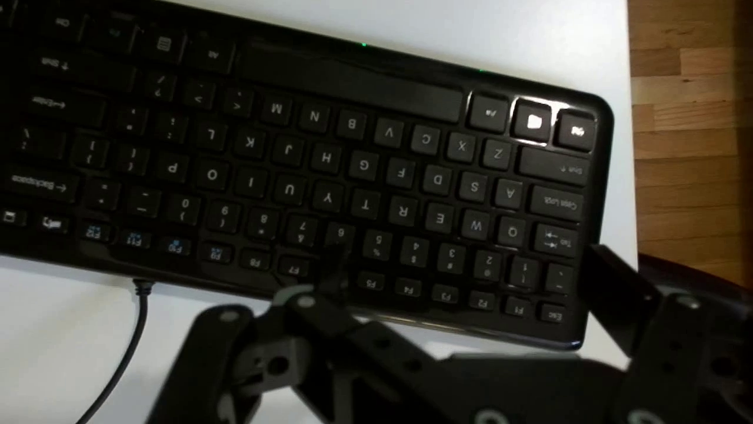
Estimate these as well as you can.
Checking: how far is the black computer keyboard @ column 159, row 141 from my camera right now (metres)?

0.21

